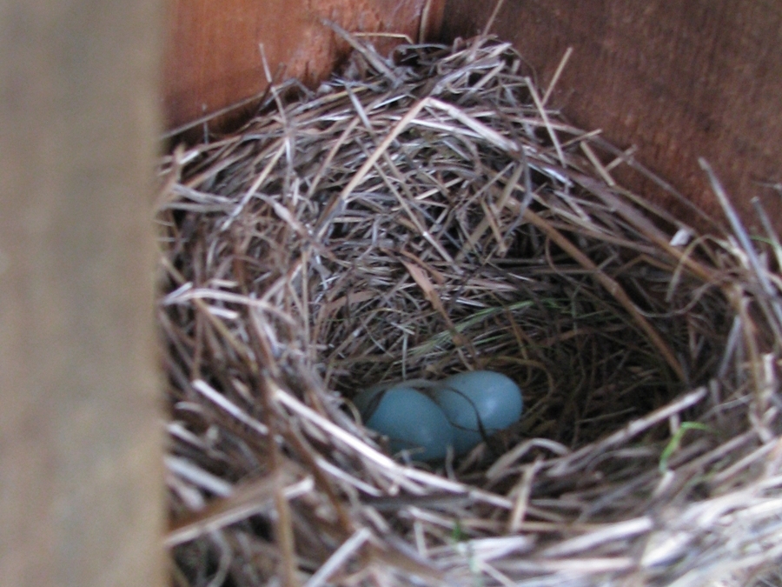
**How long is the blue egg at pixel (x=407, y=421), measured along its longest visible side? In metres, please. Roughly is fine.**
0.02 m.

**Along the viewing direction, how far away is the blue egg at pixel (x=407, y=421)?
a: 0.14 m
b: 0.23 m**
b: 0.23 m

